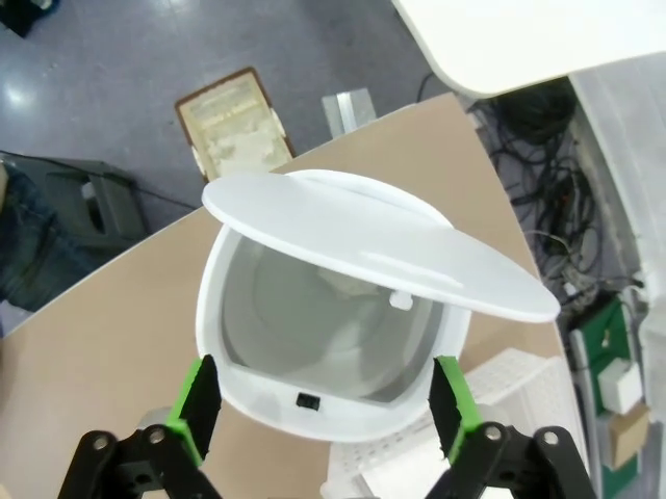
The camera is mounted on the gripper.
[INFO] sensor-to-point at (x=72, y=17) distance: 1085mm
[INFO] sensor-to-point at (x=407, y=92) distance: 1197mm
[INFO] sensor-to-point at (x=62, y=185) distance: 723mm
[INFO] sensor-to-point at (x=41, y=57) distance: 1079mm
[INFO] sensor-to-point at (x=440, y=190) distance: 318mm
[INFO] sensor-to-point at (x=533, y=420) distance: 331mm
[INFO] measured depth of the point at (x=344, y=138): 313mm
